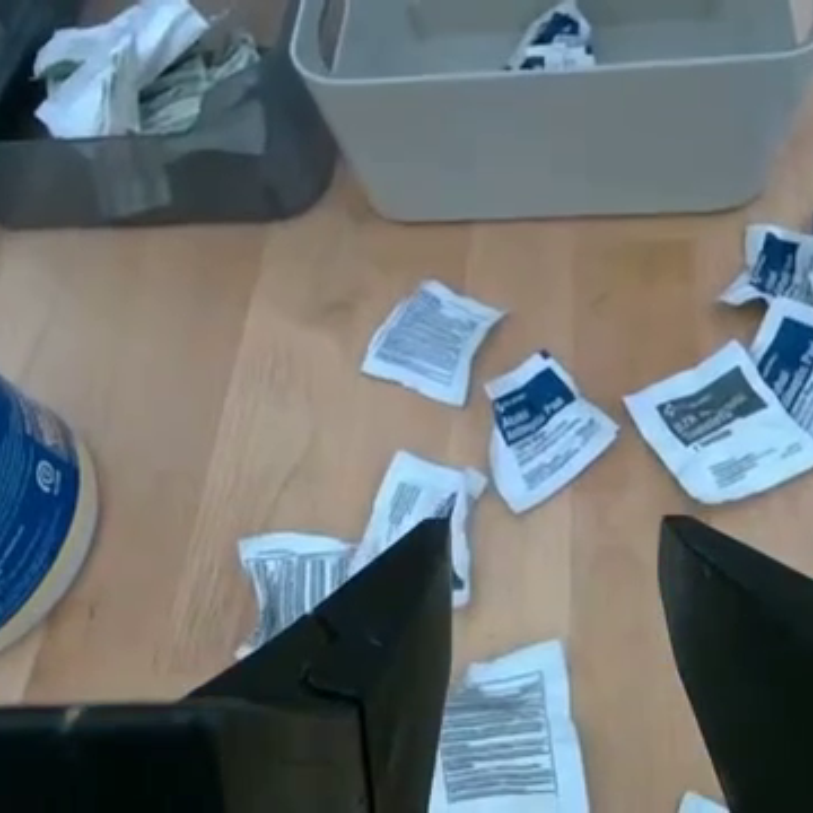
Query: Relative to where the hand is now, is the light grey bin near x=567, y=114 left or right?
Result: Right
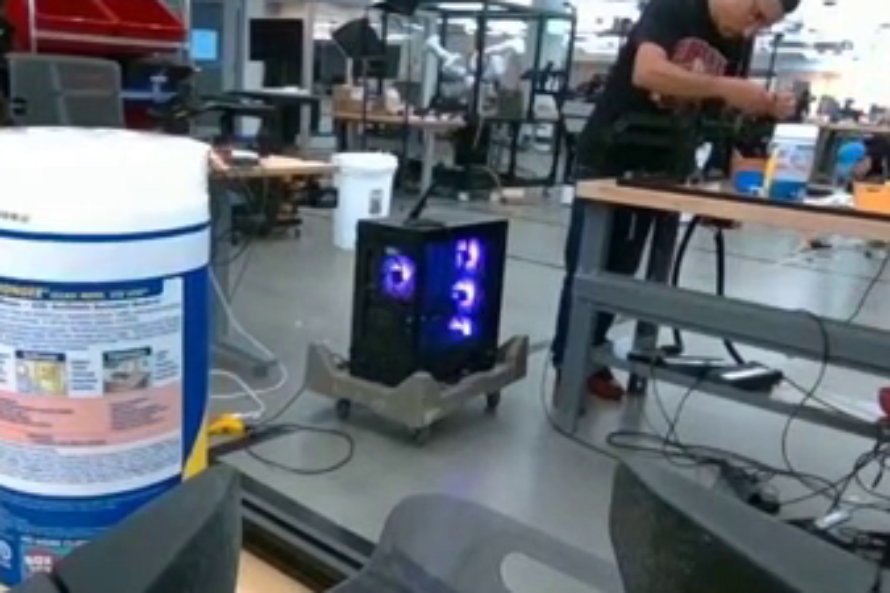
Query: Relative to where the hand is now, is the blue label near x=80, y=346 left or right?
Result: Left
